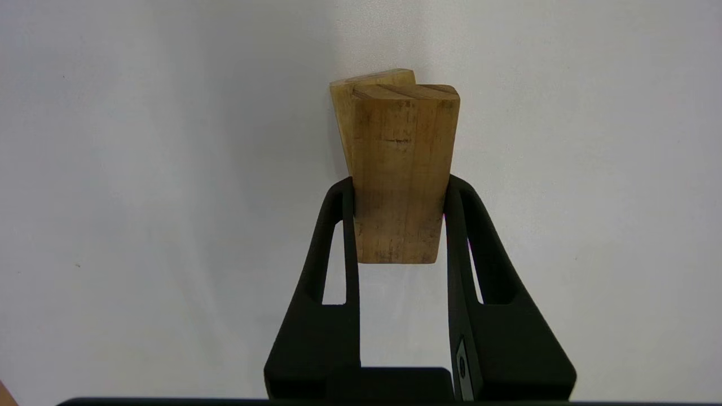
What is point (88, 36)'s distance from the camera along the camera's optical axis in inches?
6.69

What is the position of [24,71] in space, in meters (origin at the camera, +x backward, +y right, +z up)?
(-0.171, -0.159, 0.063)

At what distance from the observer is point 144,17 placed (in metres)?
0.170

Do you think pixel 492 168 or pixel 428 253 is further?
pixel 492 168

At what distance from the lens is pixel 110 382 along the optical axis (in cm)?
23.3

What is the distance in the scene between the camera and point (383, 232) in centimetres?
12.7

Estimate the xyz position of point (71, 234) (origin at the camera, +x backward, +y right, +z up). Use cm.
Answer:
(-19.9, -16.0, -1.6)

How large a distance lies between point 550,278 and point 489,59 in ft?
0.504

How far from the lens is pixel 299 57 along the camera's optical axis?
0.605 feet

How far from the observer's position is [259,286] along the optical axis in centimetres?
22.4

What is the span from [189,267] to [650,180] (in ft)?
0.968

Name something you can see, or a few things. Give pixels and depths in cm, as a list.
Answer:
- rectangular block (402,169): 11.6 cm

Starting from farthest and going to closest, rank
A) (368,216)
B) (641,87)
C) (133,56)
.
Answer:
1. (641,87)
2. (133,56)
3. (368,216)

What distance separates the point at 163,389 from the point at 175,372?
0.015 metres

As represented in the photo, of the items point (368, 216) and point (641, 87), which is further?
point (641, 87)

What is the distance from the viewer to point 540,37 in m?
0.196

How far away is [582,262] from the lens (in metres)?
0.250

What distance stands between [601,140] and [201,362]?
0.951 ft
